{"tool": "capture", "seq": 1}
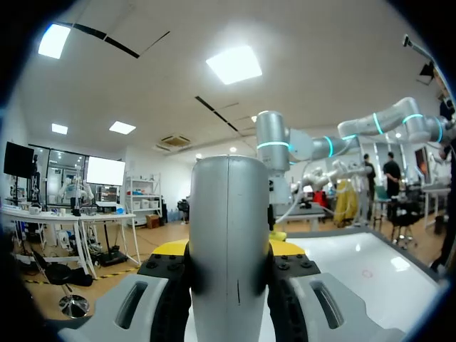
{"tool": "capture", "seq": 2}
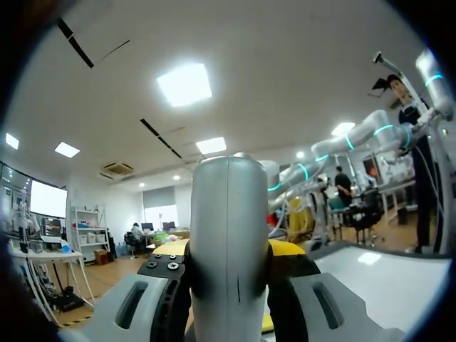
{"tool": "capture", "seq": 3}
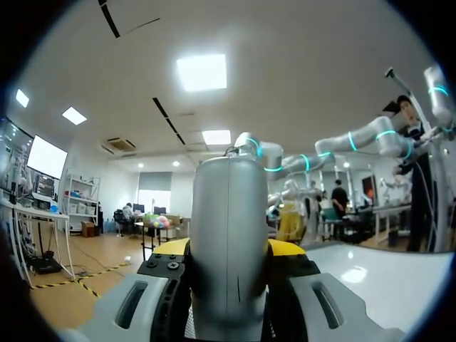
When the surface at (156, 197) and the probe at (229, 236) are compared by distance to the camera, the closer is the probe at (229, 236).
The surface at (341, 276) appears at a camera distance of 0.23 meters.
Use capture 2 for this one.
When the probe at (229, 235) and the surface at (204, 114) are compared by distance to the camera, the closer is the probe at (229, 235).
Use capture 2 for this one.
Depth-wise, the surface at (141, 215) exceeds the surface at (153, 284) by 4.87 meters.
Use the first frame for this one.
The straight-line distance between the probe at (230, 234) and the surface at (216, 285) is 0.03 meters.
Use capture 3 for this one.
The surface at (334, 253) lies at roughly 0.41 meters from the camera.
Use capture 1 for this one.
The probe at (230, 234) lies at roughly 0.07 meters from the camera.
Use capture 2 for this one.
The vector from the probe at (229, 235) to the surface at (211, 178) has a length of 0.03 meters.
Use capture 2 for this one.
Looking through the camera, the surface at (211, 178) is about 0.08 meters away.
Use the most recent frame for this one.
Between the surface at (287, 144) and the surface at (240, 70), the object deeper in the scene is the surface at (287, 144).
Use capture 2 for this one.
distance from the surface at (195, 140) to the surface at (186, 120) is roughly 0.71 meters
